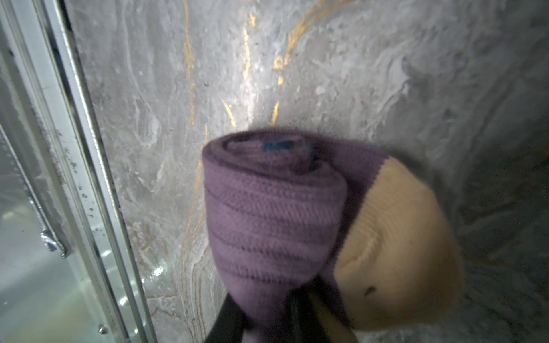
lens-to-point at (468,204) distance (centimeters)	7
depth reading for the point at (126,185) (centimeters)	13
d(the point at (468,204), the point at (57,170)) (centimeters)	25
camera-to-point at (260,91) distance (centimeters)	8
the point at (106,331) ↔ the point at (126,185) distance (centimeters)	20
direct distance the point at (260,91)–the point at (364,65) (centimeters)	4
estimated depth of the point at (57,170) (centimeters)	15
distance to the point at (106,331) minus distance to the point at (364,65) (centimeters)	15
